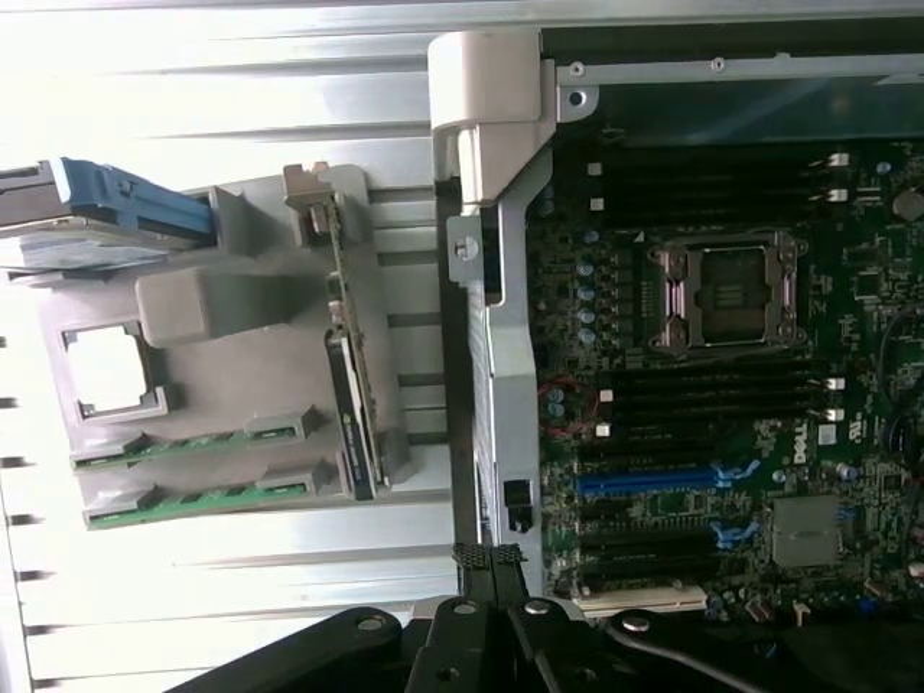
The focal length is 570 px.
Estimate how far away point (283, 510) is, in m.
0.38
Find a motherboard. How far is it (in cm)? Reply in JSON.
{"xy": [726, 295], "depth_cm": 35.0}
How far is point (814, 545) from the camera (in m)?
0.37
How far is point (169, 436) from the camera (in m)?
0.37
